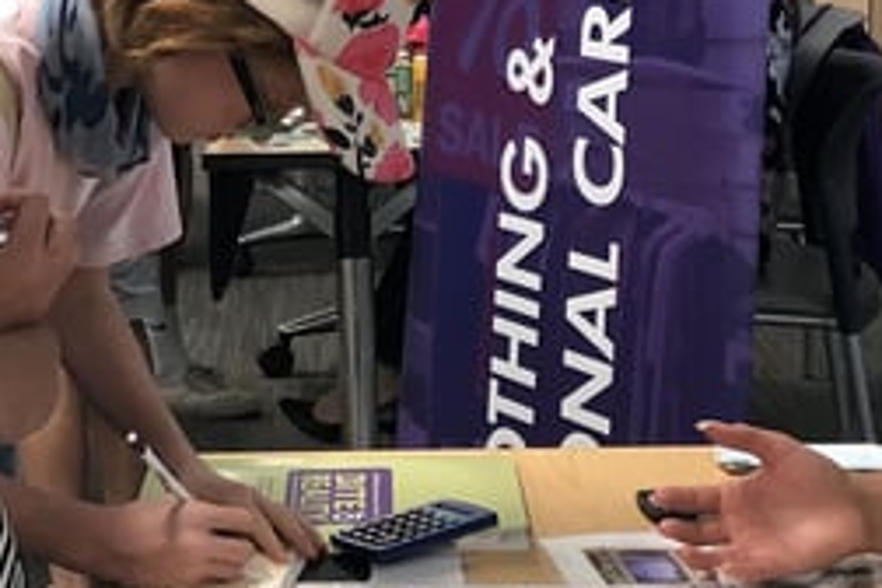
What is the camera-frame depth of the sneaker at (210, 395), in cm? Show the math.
Edges: (164, 394), (259, 394)
True span parallel to the image plane ~ 21.2 cm
Apparent span = 259 - 164 = 95 px
Focal length ~ 1860 px
Distance = focal length * true span / apparent span = 1860 * 21.2 / 95 = 415.1 cm
